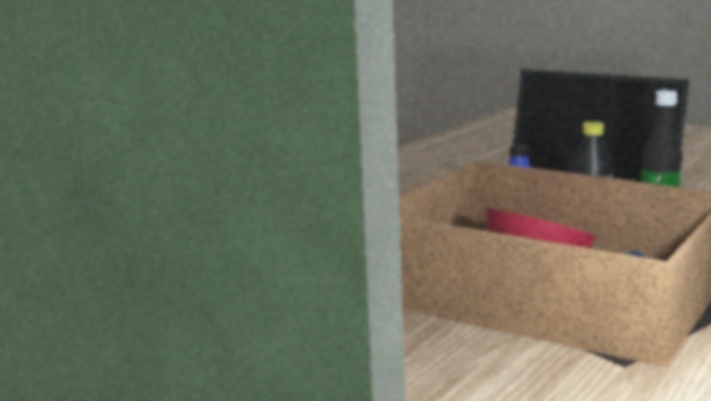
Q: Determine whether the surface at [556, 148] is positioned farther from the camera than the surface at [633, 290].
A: Yep
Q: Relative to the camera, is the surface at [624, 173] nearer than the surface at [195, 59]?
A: Nope
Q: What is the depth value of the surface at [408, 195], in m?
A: Approximately 1.19 meters
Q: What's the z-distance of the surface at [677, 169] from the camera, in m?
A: Approximately 1.26 meters
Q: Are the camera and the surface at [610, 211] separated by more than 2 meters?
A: Nope
